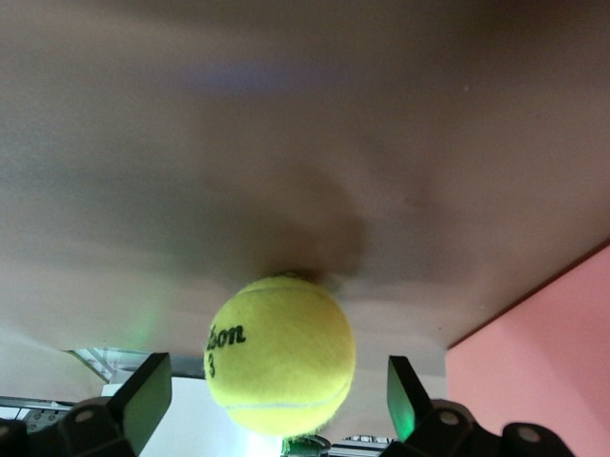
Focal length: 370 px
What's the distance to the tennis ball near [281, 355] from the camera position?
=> 13.5 cm
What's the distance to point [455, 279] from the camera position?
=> 16.4 cm
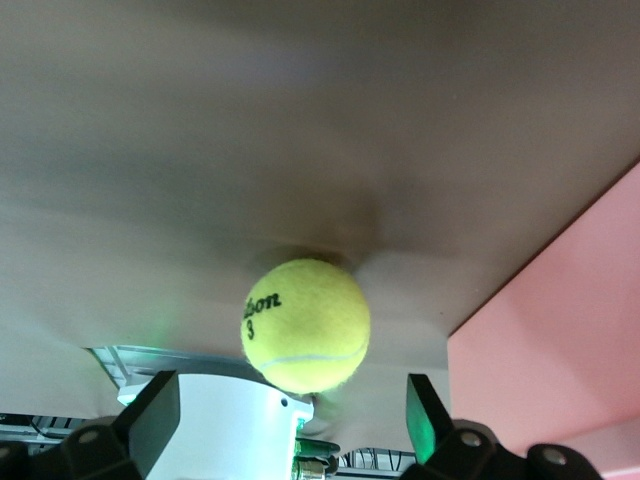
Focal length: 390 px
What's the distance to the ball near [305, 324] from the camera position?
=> 17.5 cm
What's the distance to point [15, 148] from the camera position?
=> 15.7 cm
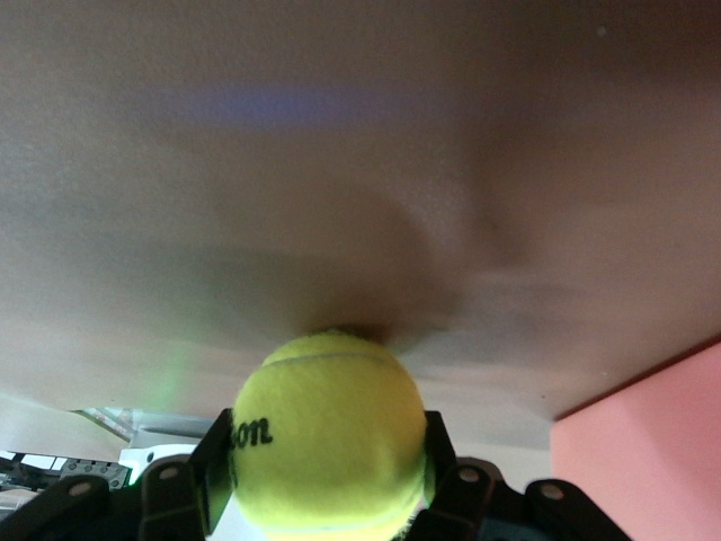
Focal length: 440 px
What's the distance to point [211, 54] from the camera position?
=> 6.5 cm
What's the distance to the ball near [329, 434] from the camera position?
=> 11.6 cm
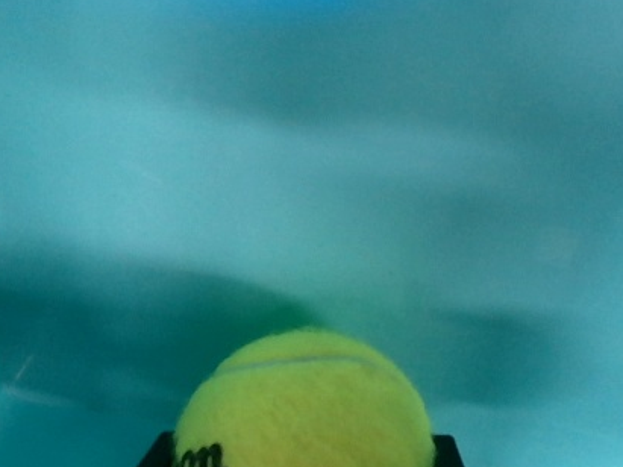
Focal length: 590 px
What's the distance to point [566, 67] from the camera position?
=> 13.4 cm
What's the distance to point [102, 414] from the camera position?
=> 19.4 cm
